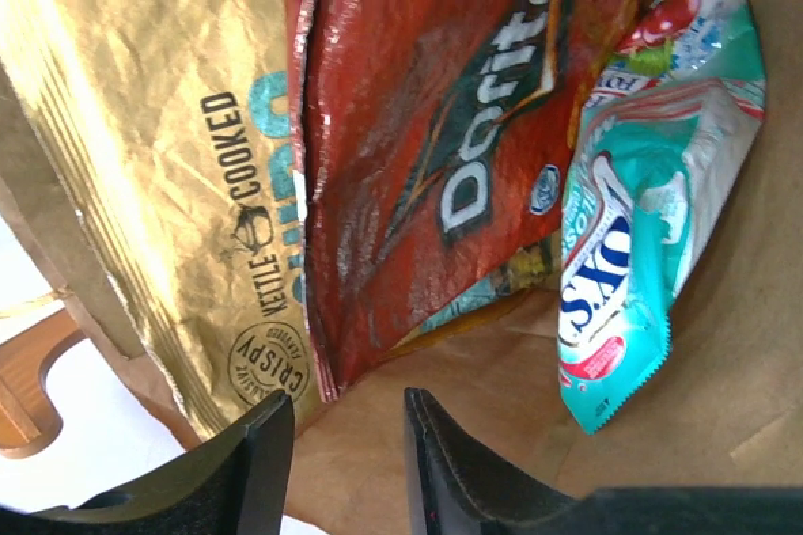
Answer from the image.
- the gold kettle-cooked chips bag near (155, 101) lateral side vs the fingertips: left
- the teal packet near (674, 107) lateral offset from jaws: right: 11 centimetres
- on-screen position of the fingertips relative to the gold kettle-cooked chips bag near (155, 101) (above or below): below
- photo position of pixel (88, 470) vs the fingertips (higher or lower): lower
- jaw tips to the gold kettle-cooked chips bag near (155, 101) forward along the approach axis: 10 centimetres
